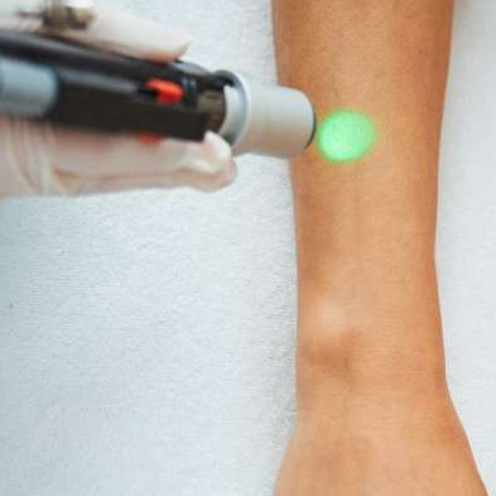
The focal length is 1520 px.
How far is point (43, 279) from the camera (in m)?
0.669
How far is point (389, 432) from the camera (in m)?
0.642
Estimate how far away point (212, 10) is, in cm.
70.7
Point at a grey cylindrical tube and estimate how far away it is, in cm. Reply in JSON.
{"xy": [265, 118], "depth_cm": 54.3}
